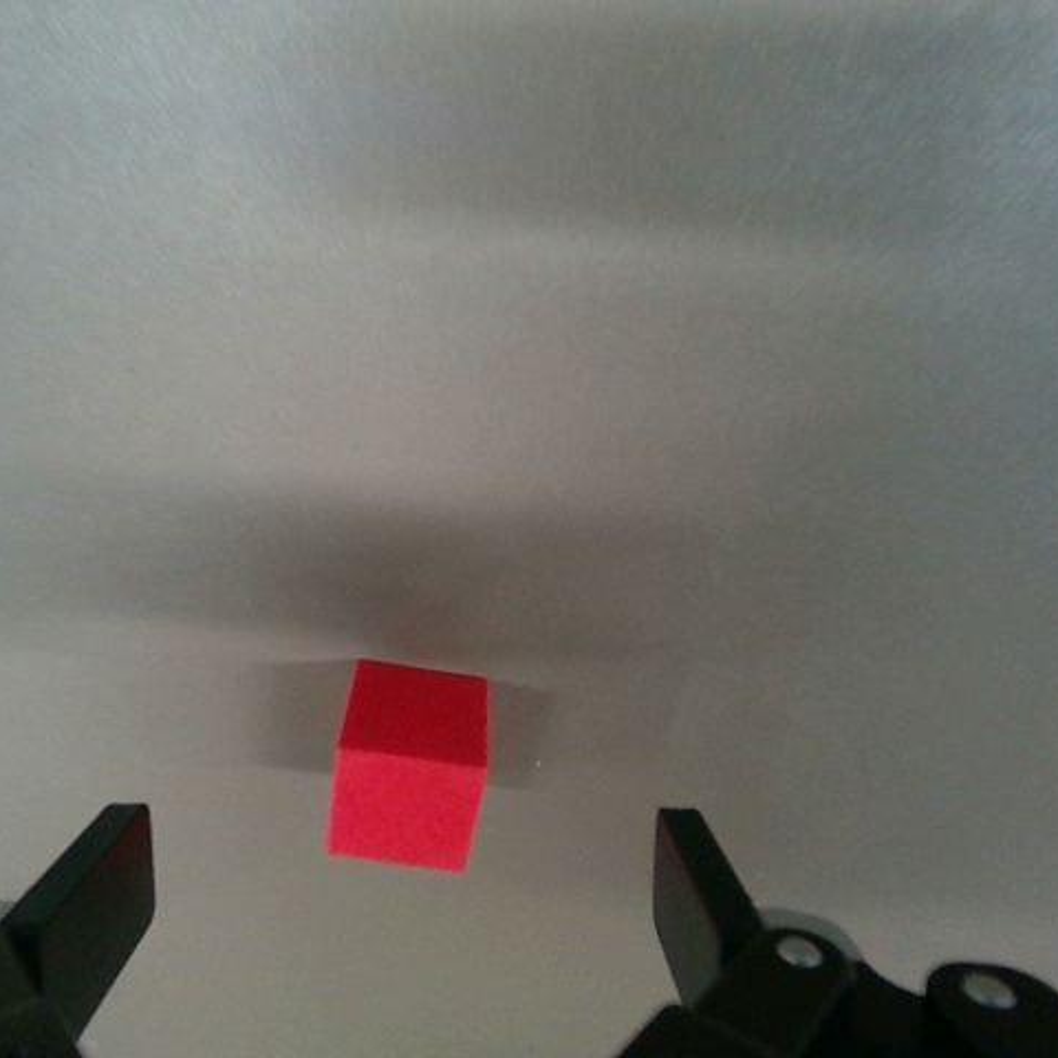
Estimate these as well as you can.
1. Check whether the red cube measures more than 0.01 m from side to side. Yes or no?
Yes
